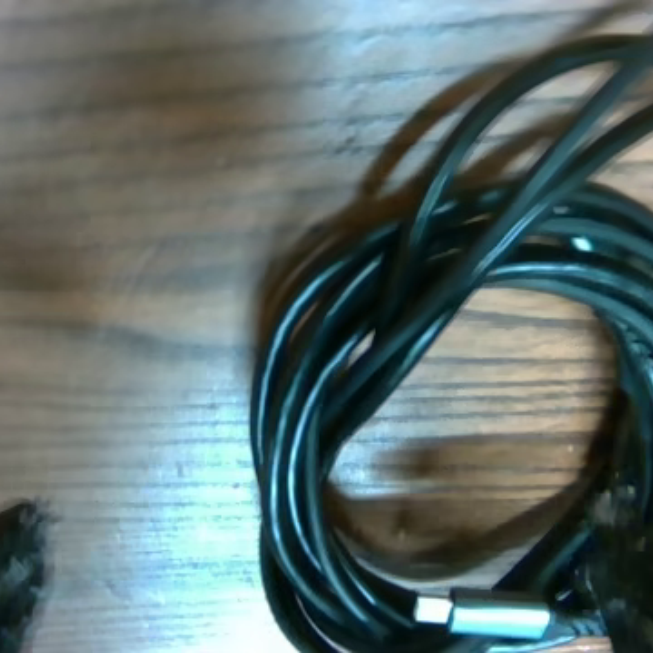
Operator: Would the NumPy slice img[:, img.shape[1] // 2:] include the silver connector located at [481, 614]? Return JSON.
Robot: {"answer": "yes"}
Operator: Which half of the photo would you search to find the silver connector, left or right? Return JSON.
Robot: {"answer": "right"}
